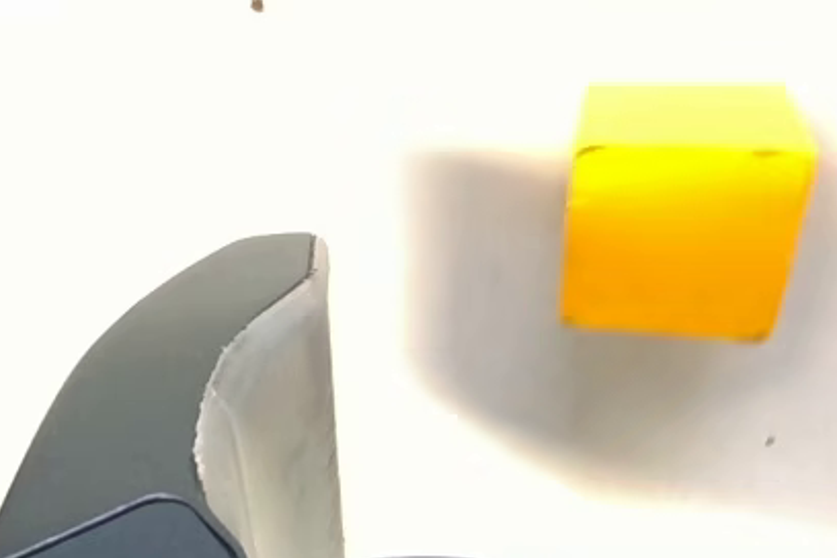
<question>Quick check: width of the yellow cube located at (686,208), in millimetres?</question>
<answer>42 millimetres, roughly.</answer>
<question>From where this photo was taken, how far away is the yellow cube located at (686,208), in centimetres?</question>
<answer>Somewhere near 15 centimetres.</answer>
